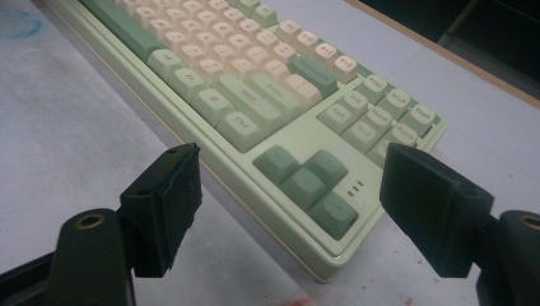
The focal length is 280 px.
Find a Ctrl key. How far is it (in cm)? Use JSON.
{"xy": [238, 129], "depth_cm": 14.8}
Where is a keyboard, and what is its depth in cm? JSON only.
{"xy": [291, 115], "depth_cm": 16.8}
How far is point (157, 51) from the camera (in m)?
0.175
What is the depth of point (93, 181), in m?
0.140
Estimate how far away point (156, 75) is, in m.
0.172
